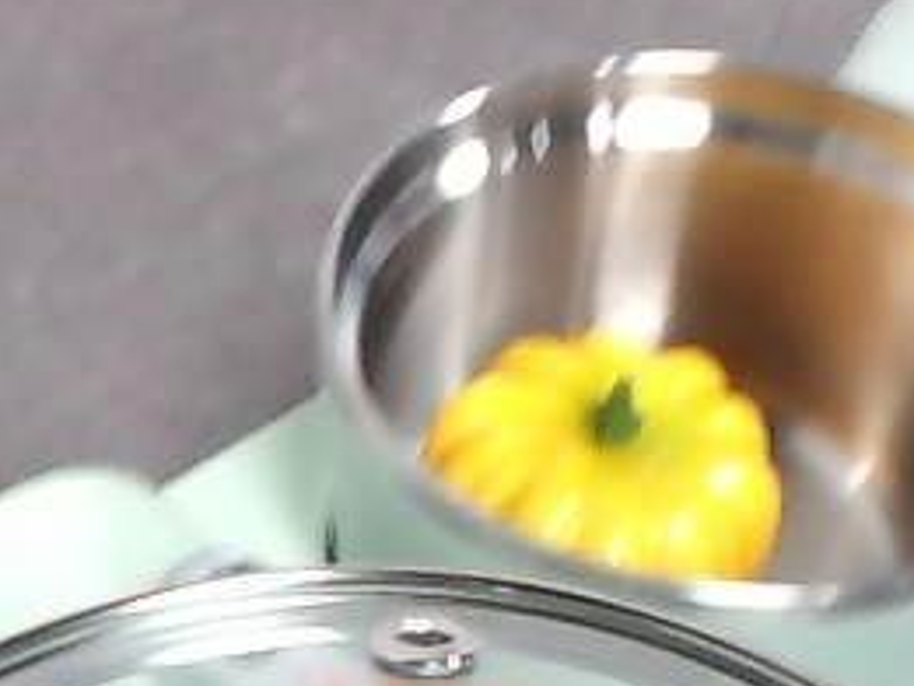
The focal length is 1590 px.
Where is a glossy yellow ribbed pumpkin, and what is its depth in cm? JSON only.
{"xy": [618, 449], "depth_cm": 34.0}
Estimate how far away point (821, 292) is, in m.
0.38
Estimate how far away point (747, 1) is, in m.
0.64
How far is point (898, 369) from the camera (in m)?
0.38
